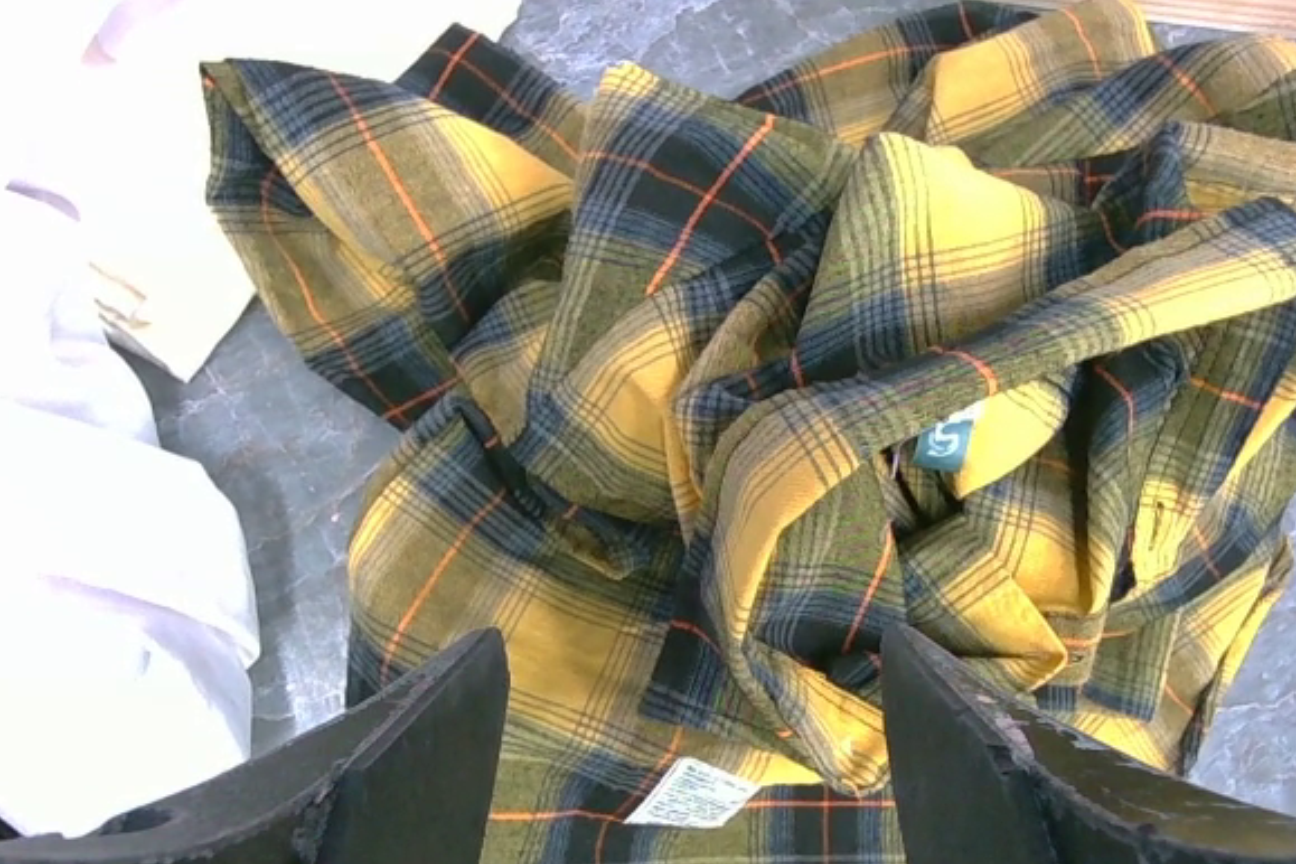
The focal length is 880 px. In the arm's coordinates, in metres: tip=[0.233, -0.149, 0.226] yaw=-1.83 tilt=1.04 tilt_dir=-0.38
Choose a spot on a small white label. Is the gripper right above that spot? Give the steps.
Small white label: at (697, 793)
Going straight down, the gripper lands at: (598, 655)
Gap right in the image ~ 0.035 m
Gap up in the image ~ -0.049 m
Image right, in the arm's axes = (cos(yaw), sin(yaw)) = (cos(-1.83), sin(-1.83)) = (-0.256, -0.967)
Image up, in the arm's axes = (-sin(yaw), cos(yaw)) = (0.967, -0.256)
Move = gap right * image right + gap up * image up = 0.035 * (-0.256, -0.967) + (-0.049) * (0.967, -0.256) = (-0.056, -0.021) m
New position = tip + move = (0.233, -0.149) + (-0.056, -0.021) = (0.177, -0.170) m
Length of the move = sqrt((-0.056)**2 + (-0.021)**2) = 0.060 m
Lined up (within 0.02 m)? 0.060 >= 0.02, so no
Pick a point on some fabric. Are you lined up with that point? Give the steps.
Fabric: at (661, 321)
Going straight down, the gripper lands at: (598, 655)
Gap right in the image ~ 0.009 m
Gap up in the image ~ 0.092 m
Image right, in the arm's axes = (cos(yaw), sin(yaw)) = (cos(-1.83), sin(-1.83)) = (-0.256, -0.967)
Image up, in the arm's axes = (-sin(yaw), cos(yaw)) = (0.967, -0.256)
Move = gap right * image right + gap up * image up = 0.009 * (-0.256, -0.967) + 0.092 * (0.967, -0.256) = (0.087, -0.032) m
New position = tip + move = (0.233, -0.149) + (0.087, -0.032) = (0.320, -0.181) m
Length of the move = sqrt(0.087**2 + (-0.032)**2) = 0.093 m
Lined up (within 0.02 m)? 0.093 >= 0.02, so no
